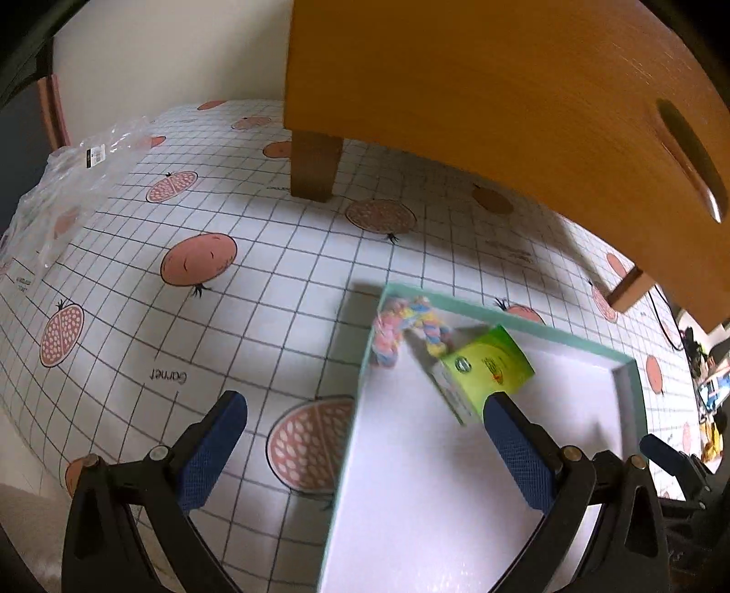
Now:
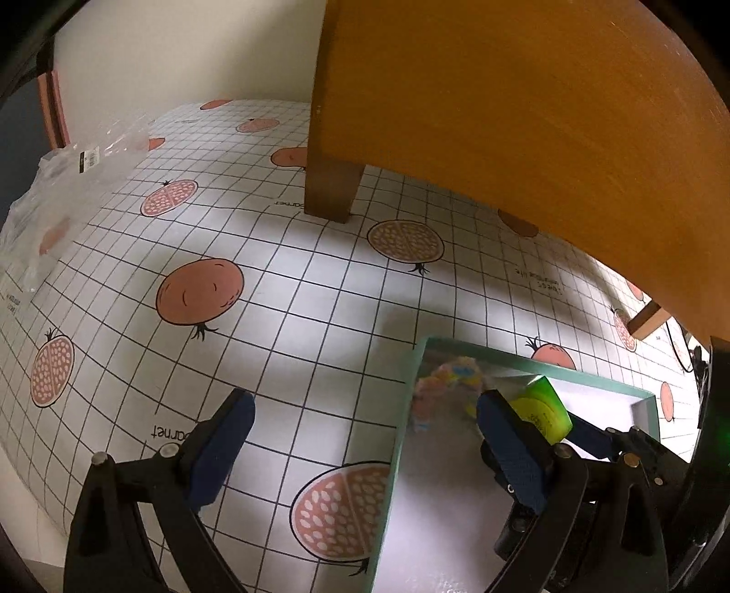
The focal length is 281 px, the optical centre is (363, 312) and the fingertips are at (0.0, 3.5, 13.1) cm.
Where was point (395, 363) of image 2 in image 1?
[364, 312]
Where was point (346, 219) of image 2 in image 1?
[327, 199]
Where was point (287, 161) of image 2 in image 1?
[277, 153]
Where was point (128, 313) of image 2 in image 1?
[135, 280]
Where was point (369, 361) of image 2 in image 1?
[342, 311]
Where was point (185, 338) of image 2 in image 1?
[185, 296]
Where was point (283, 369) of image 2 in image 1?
[266, 318]
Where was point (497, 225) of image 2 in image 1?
[470, 203]
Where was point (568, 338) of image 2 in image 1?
[540, 302]
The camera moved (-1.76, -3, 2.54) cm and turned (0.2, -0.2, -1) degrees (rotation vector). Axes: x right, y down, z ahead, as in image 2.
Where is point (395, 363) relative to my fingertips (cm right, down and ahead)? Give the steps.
Match in image 1: (364, 312)
Lens distortion: small
Without the rotation = (364, 312) rotated by (-0.2, 0.2, 1) degrees = (365, 313)
Parallax in y = 313 - 363 = -50 px
Pixels from centre = 313 - 312 = 1 px
Depth = (focal length * move down - pixels from centre * move ahead) / parallax = (281 * (-3) - 1 * 2.54) / (-50) = (-843 - 2.54) / (-50) = -845.54 / (-50) = 16.9 cm
Right of the camera = (x - centre x) * depth / focal length = (395 - 363) * 16.9 / 281 = 1.9 cm
Down from the camera = (y - centre y) * depth / focal length = (363 - 312) * 16.9 / 281 = 3.1 cm
Offset = (right, down, depth) - fingertips = (1.9, 3.1, 16.9) - (0.0, 3.5, 13.1) = (1.9, -0.4, 3.8) cm
Would the fingertips close on that exact spot? no
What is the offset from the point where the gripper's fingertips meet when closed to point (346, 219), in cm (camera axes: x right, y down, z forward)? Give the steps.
Match in image 1: (327, 199)
Lens distortion: too large to triangulate
Depth by eye ≈ 23.4 cm
Right of the camera ≈ -1.5 cm
Down from the camera ≈ -8.0 cm
Offset = (right, down, depth) - fingertips = (-1.5, -8.0, 23.4) - (0.0, 3.5, 13.1) = (-1.5, -11.5, 10.3) cm
Would the fingertips close on that exact spot? no
